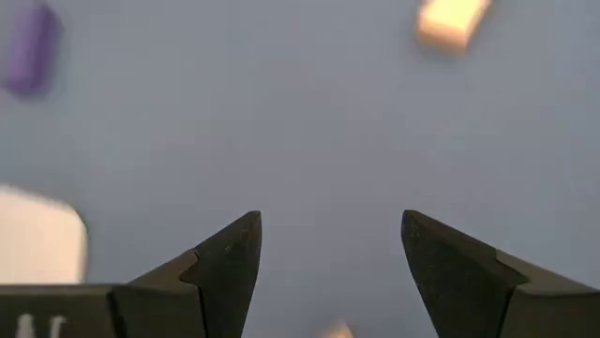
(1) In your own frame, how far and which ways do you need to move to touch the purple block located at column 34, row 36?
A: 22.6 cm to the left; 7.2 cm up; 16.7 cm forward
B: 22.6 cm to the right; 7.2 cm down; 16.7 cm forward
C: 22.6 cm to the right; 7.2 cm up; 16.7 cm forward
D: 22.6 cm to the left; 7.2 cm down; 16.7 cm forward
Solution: A
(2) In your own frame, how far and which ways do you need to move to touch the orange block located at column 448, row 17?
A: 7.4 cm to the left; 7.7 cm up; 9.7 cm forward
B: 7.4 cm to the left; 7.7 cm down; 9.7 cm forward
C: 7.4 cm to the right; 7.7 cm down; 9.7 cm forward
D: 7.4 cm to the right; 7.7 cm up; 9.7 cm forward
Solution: D
